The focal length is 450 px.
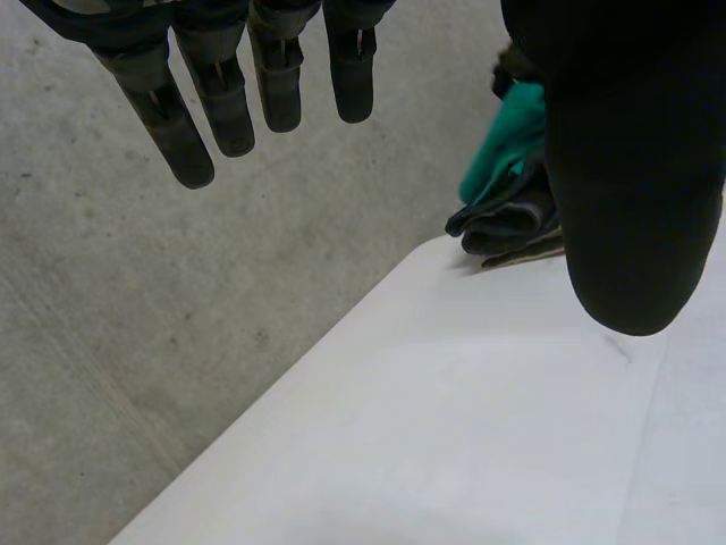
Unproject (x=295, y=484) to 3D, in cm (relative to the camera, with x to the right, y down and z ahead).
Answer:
(-6.7, 20.3, 43.3)

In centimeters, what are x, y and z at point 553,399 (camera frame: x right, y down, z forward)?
(15.0, 9.8, 35.2)

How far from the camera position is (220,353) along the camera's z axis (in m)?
0.67

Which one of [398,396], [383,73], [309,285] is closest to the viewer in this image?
[398,396]

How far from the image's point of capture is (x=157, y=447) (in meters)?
0.59

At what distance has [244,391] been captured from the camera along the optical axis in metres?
0.69

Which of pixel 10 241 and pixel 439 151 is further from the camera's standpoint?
pixel 439 151

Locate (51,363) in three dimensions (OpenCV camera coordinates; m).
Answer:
(-0.378, 0.106, 0.533)

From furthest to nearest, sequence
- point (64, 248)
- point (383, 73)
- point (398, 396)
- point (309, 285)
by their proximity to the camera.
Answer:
point (383, 73), point (309, 285), point (64, 248), point (398, 396)

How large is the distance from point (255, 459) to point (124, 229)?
0.36m

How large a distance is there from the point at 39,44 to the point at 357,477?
665mm

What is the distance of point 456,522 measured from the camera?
0.30 m

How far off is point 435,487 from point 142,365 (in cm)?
44.2

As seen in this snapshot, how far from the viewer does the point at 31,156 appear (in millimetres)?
553

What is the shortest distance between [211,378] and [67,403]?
0.592ft

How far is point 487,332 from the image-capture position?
49.6 cm

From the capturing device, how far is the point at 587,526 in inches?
9.86

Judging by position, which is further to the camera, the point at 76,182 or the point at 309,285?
the point at 309,285

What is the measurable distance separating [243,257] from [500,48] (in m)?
1.16

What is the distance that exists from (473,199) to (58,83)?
59.0 cm

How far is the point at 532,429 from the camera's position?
0.34m

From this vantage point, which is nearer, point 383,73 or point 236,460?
point 236,460

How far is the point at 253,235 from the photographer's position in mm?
738
